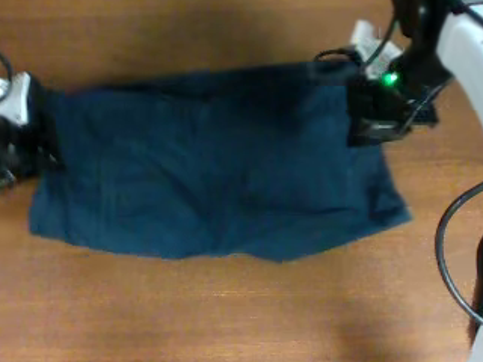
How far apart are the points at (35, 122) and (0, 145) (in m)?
0.066
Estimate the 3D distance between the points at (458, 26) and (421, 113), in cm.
19.8
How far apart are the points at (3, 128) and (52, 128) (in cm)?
6.7
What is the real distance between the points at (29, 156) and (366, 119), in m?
0.373
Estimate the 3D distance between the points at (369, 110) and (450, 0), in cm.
17.1
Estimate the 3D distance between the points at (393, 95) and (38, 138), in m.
0.394
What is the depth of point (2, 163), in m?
0.747
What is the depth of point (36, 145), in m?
0.777
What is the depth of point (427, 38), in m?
0.644
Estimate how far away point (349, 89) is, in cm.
76.6
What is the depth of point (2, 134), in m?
0.731
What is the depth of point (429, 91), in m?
0.729
